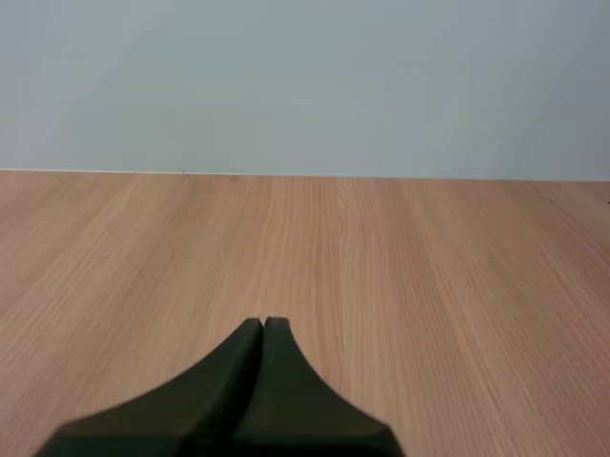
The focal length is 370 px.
Looking at this photo, what's the depth of pixel [100, 32]? Reply in plain English.
Its depth is about 39.4 cm.
camera to pixel [371, 223] distance pls
Reply in plain English.
Maybe 39.7 cm.
Tell me how far it is between pixel [100, 32] and pixel [359, 245]. Reply in plain English.
It's about 35.8 cm.
What's farther from the viewpoint: pixel [269, 285] or pixel [324, 136]? Reply in plain English.
Pixel [324, 136], by depth.
Which has the larger depth value, pixel [498, 348] or pixel [359, 245]? Reply in plain English.
Pixel [359, 245], I'd say.
Along the viewing direction, how far away is pixel [75, 248]? Reply in plain English.
I'd estimate 35.9 cm.
